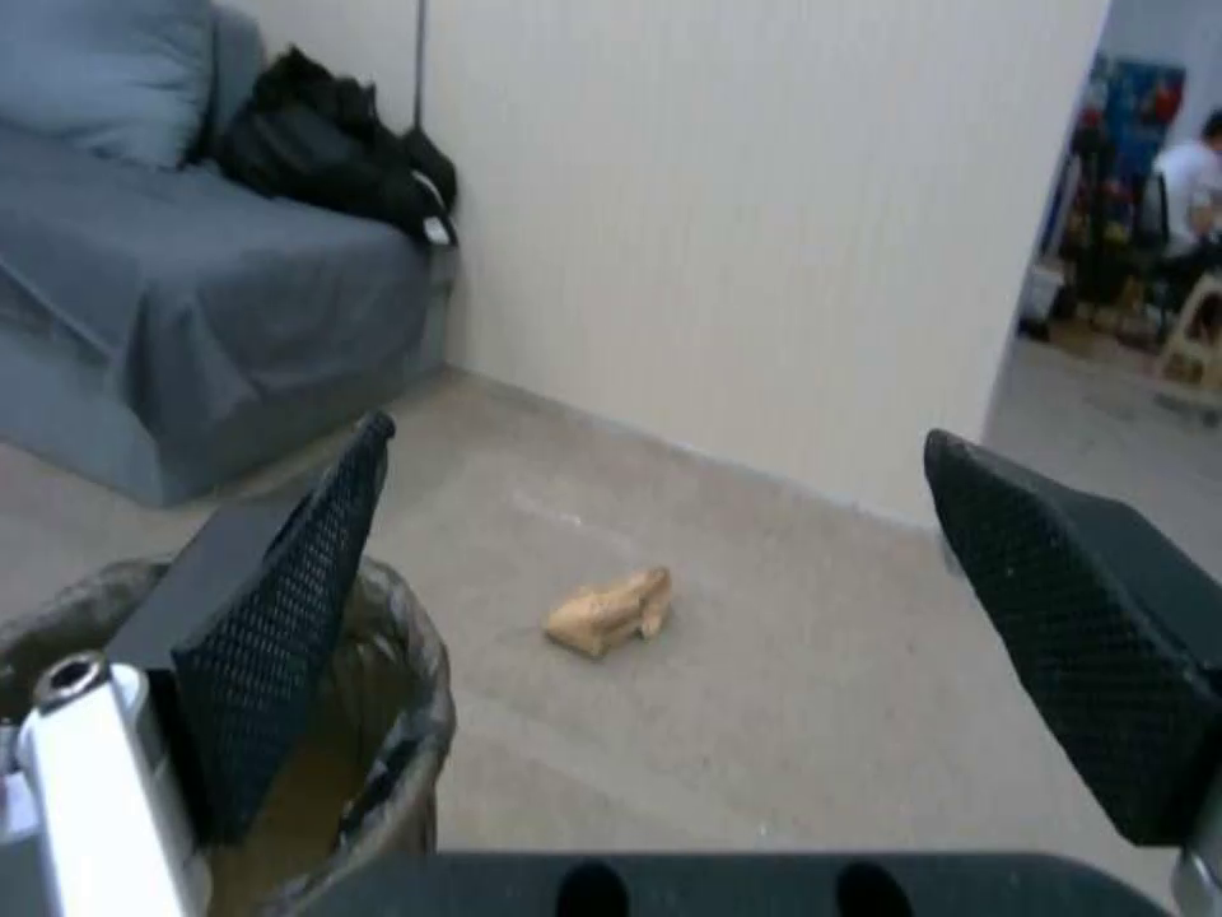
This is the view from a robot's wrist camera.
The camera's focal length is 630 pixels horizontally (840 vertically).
What does the crumpled tan paper bag measure lengthwise?
186mm
